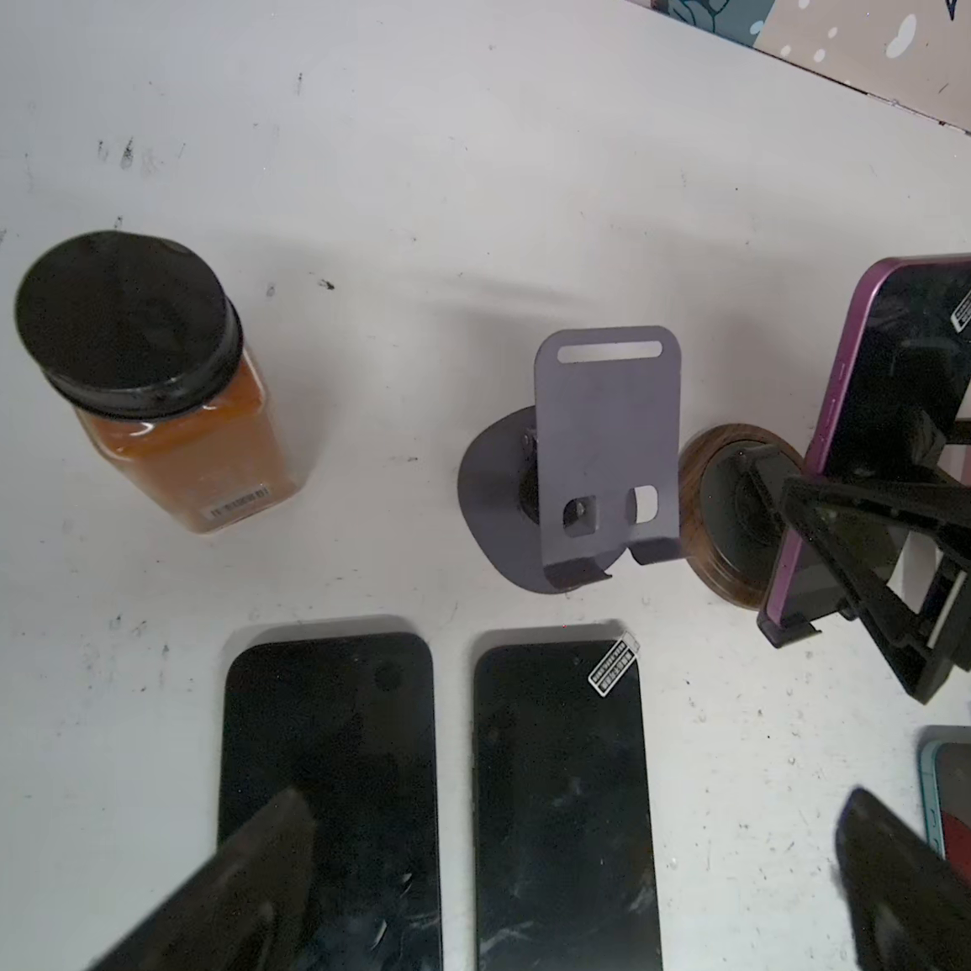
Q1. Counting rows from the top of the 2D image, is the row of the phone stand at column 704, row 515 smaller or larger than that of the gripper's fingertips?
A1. Smaller.

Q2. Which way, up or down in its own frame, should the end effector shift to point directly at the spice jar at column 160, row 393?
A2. Up.

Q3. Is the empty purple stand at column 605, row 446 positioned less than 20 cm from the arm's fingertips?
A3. Yes.

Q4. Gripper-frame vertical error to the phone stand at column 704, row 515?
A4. Down: 4.7 cm.

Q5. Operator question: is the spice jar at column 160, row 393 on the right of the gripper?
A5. No.

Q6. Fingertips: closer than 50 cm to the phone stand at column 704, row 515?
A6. Yes.

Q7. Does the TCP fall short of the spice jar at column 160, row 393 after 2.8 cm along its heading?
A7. Yes.

